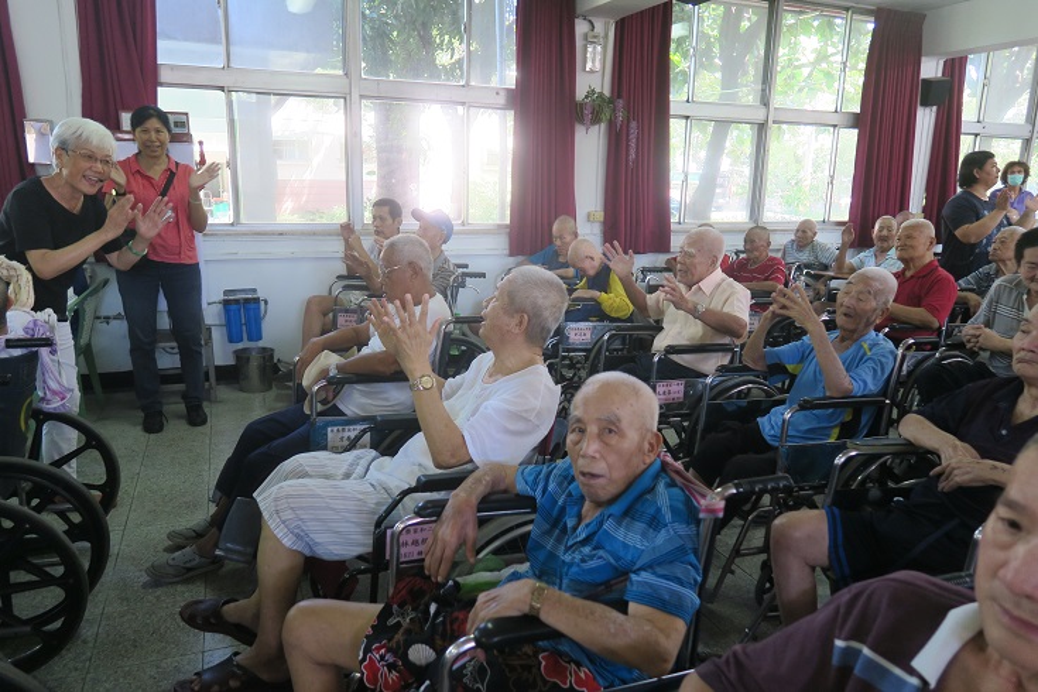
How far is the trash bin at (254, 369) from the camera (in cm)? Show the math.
Edge pixels: (254, 345), (254, 393)
Physical span ≈ 31.5 cm
Span in the image = 393 − 345 = 48 px
Focal length ≈ 680 px
Distance = focal length × physical span / span in the image = 680 × 31.5 / 48 = 446.2 cm
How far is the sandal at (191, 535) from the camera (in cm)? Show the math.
Edge pixels: (166, 542), (211, 526)
Physical span ≈ 16.7 cm
Span in the image = √((211 − 166)² + (542 − 526)²) = 48 px
Distance = focal length × physical span / span in the image = 680 × 16.7 / 48 = 236.6 cm
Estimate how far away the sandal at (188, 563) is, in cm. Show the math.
Edge pixels: (148, 578), (214, 553)
Physical span ≈ 23.5 cm
Span in the image = √((214 − 148)² + (578 − 553)²) = 71 px
Distance = focal length × physical span / span in the image = 680 × 23.5 / 71 = 225.1 cm
